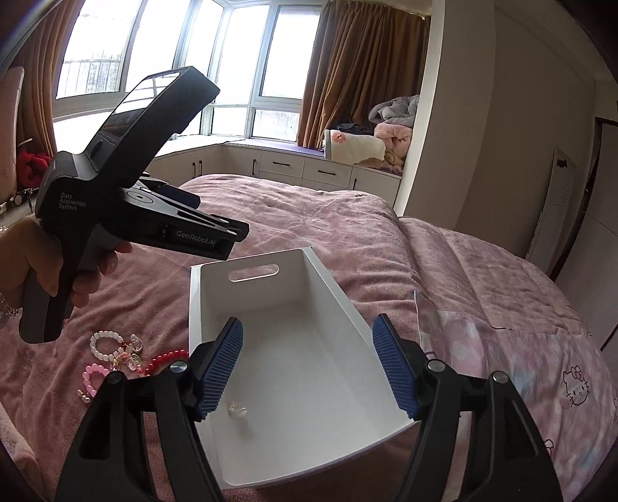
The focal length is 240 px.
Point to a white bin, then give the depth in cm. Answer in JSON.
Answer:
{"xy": [328, 294], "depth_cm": 29.2}

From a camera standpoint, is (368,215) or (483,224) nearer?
(368,215)

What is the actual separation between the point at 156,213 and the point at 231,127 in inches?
104.76

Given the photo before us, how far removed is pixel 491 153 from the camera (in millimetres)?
1138

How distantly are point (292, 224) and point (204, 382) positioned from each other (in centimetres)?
58.7

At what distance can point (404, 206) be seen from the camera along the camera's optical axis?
1409mm

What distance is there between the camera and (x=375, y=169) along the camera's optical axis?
1624 mm

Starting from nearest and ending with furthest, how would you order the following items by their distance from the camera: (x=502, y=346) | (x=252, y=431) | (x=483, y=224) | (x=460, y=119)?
(x=252, y=431) < (x=502, y=346) < (x=460, y=119) < (x=483, y=224)

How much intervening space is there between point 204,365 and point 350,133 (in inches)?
72.21

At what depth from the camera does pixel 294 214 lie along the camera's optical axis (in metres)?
0.704

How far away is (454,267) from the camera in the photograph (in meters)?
0.602

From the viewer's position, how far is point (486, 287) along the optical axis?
1.844 feet

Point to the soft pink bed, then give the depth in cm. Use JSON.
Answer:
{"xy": [309, 216], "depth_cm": 69.9}

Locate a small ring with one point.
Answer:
(236, 410)

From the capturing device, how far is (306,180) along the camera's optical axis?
175.7cm

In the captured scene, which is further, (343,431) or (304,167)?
(304,167)

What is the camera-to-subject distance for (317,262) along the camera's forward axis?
34.1cm

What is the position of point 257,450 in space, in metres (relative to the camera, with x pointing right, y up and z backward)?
(-0.056, -0.213, -0.193)

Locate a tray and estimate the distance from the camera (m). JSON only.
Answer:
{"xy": [350, 309], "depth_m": 0.259}

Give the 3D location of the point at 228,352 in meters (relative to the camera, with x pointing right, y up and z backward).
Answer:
(-0.036, -0.043, -0.097)

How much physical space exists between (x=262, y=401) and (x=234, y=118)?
2674 mm
